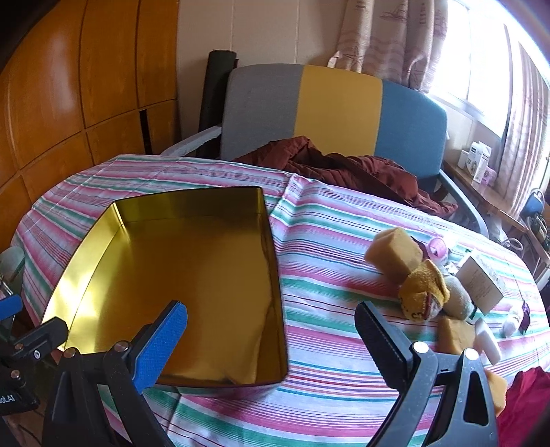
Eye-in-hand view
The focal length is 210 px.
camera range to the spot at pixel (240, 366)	176 mm.
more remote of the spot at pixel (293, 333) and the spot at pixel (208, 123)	The spot at pixel (208, 123).
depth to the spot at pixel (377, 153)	813 mm.
